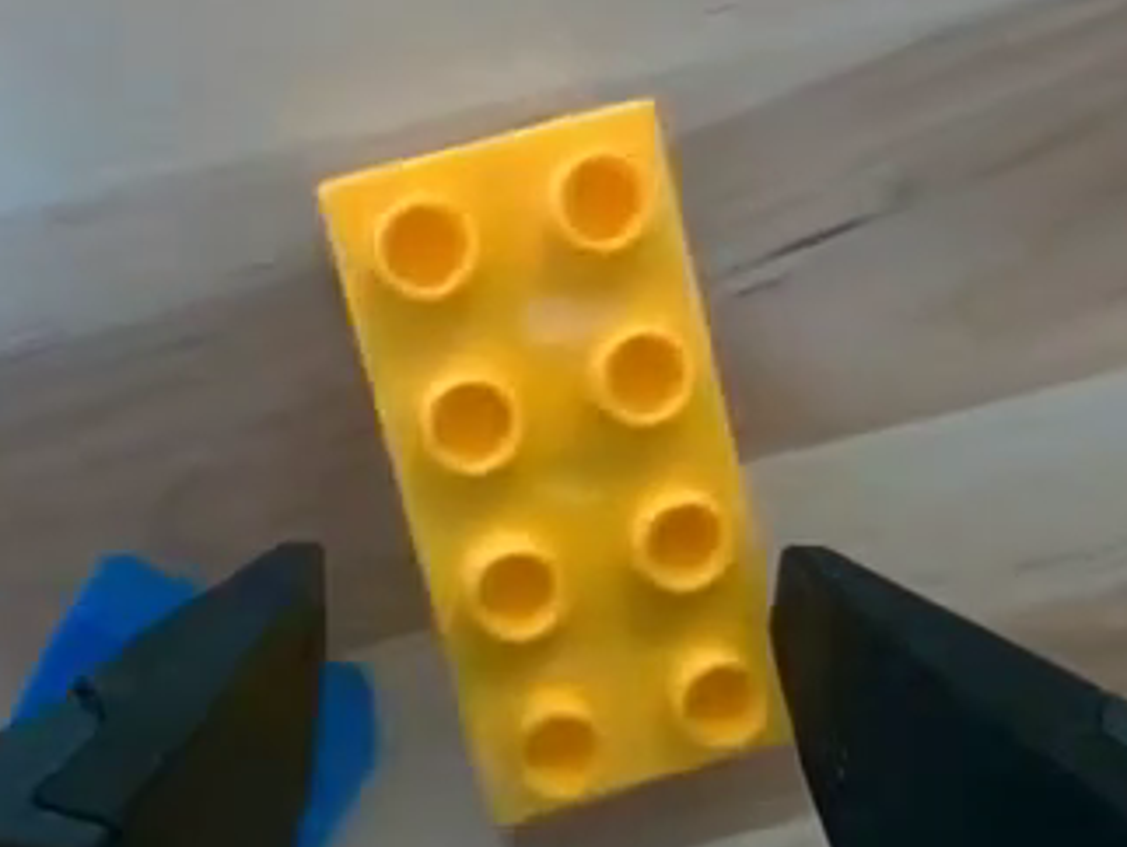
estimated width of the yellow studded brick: 3.1 cm
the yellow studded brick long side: 6.3 cm
